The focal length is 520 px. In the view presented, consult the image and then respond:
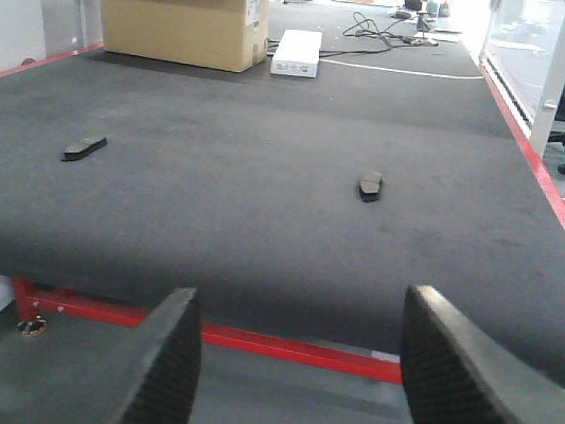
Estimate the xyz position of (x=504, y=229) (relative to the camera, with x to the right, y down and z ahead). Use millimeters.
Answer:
(337, 27, 790)

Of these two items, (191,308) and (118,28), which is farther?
(118,28)

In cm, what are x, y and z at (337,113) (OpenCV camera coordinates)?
(13.4, -23.8, 126.1)

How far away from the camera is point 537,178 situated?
99.5cm

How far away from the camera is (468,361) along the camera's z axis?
0.281 feet

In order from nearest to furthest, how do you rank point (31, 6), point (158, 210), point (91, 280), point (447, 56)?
point (91, 280) < point (158, 210) < point (31, 6) < point (447, 56)

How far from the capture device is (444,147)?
110.1 cm

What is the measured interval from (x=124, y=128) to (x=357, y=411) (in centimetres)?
98.4

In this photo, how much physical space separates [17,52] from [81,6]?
325 mm

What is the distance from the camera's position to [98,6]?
1.759 metres

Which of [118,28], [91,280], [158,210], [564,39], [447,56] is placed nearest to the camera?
[91,280]

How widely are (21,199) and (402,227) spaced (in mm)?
556

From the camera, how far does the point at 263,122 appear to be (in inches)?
45.59

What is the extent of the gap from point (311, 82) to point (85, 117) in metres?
0.682

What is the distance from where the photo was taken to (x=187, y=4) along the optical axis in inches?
58.89

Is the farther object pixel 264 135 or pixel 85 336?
pixel 85 336

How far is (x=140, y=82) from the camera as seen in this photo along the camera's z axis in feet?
4.499

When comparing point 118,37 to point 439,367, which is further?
point 118,37

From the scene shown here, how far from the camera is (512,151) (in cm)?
111.2

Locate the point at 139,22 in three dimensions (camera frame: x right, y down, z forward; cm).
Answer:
(-42.4, -56.4, 156.6)

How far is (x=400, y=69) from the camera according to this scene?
178.7 cm

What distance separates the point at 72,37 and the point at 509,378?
6.023ft

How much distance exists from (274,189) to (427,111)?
0.661m
